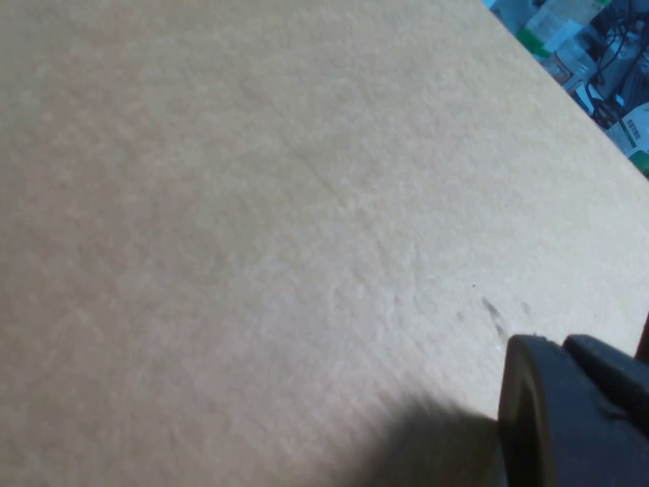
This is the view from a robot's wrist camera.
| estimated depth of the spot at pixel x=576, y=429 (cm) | 8.1 |
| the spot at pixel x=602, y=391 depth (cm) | 9.3 |
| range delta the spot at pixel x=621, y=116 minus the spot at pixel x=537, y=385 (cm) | 105.1 |
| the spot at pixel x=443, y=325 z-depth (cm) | 13.5 |
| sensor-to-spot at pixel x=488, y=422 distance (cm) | 12.7 |
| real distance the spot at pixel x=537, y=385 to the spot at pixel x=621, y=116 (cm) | 120.6 |
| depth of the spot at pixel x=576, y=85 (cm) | 113.4 |
